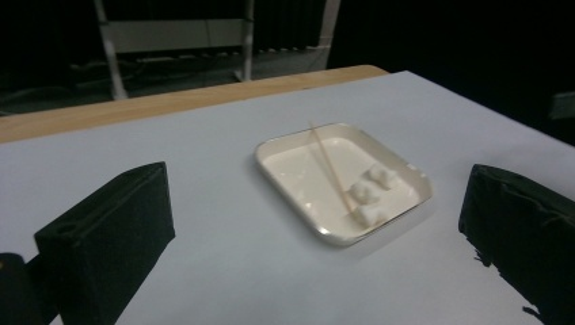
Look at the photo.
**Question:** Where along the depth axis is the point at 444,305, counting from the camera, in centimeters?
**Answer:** approx. 22.1 cm

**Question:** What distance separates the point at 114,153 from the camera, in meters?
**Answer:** approx. 0.307 m

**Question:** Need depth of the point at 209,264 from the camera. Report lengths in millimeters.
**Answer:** approx. 222 mm

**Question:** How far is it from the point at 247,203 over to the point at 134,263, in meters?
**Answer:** approx. 0.208 m

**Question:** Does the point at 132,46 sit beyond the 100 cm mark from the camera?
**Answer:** yes

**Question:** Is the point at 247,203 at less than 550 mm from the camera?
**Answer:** yes

